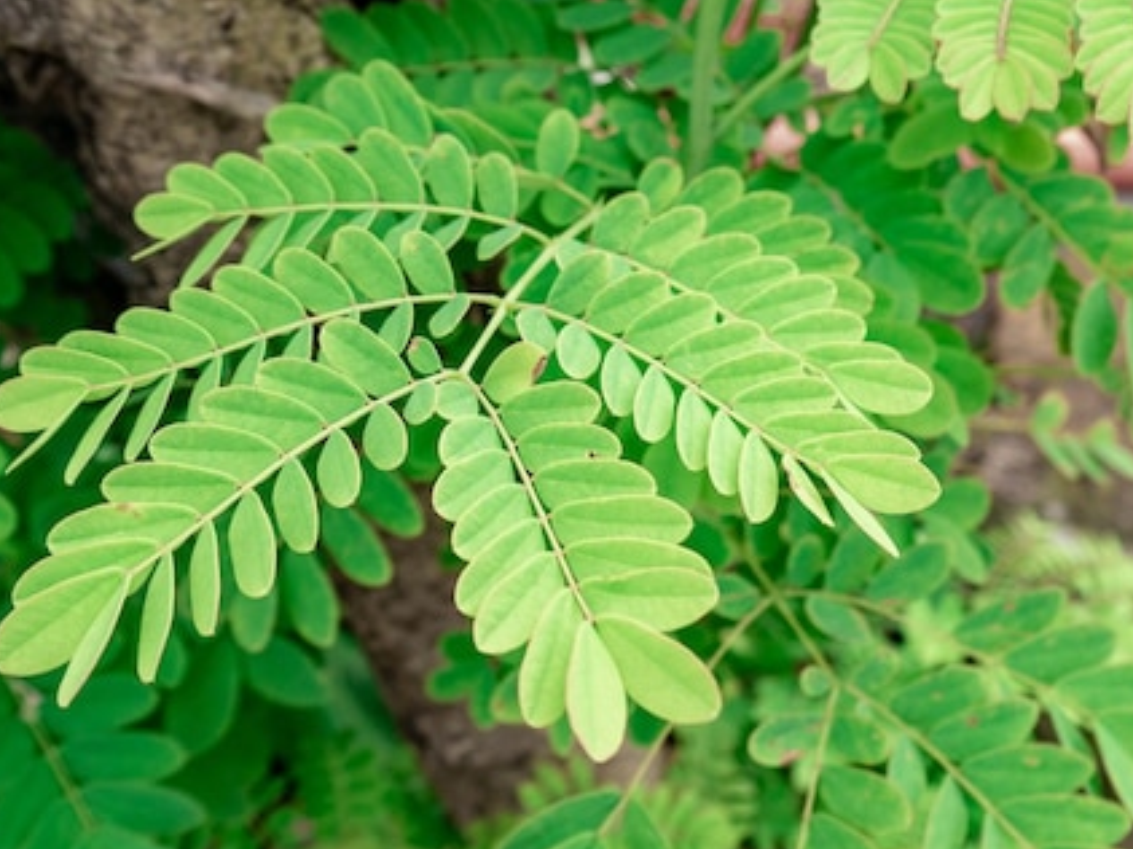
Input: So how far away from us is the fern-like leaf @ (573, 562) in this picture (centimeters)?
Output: Approx. 40.2 cm.
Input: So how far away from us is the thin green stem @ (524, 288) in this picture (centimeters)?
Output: Approx. 44.9 cm.
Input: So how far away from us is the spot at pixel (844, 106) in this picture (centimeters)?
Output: Approx. 51.1 cm.
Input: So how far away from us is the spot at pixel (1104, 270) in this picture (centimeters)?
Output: Approx. 51.8 cm.
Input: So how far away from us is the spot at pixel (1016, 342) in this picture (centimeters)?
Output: Approx. 94.5 cm.
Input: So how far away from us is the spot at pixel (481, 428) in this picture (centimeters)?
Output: Approx. 42.0 cm.
